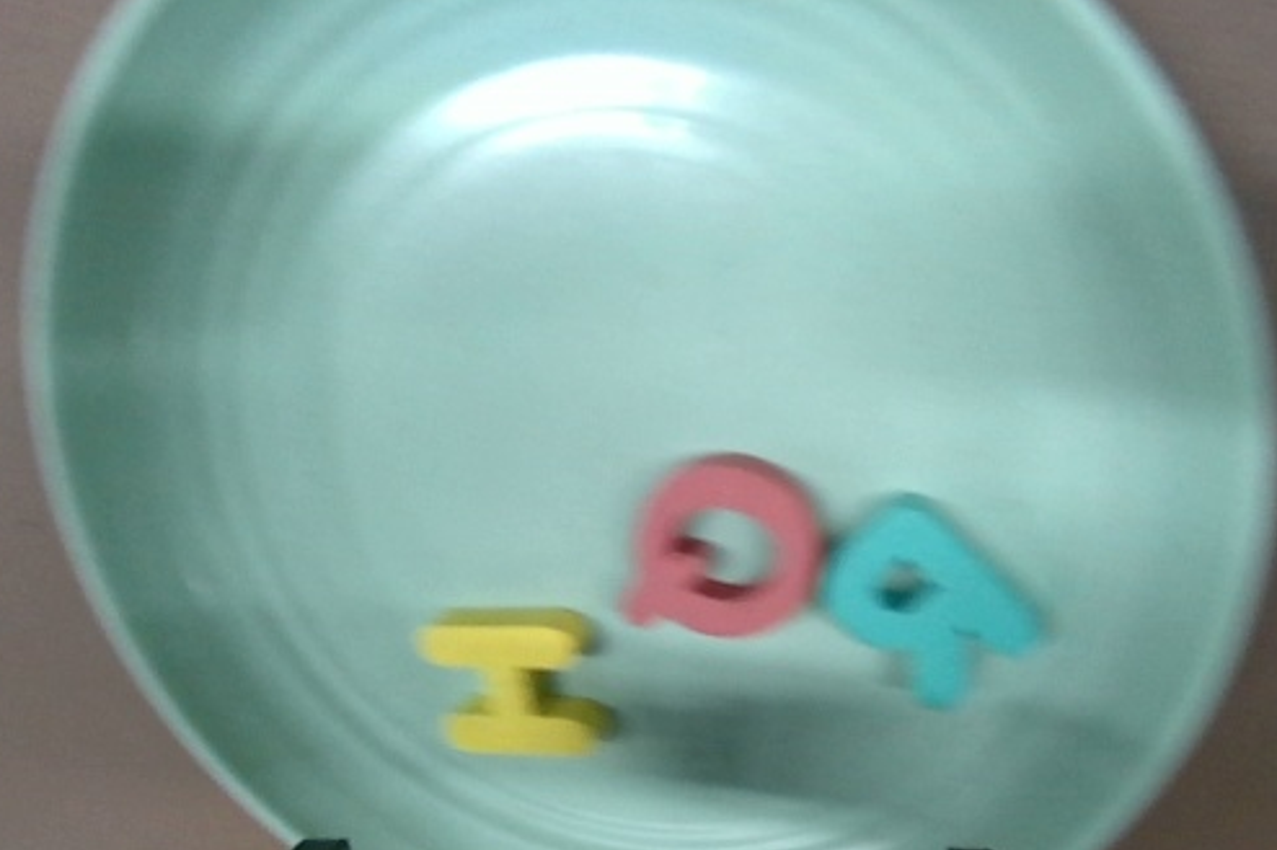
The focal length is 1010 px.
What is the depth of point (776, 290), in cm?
16.4
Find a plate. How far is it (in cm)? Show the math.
Position in the image: (466, 210)
Endpoints: (37, 441), (1275, 441)
Apparent span = 1275 - 37 = 1238 px
Physical span: about 19.8 cm
Distance from the camera = focal length * physical span / apparent span = 1010 * 19.8 / 1238 = 16.2 cm
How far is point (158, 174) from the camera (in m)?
0.164
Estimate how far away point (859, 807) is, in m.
0.192
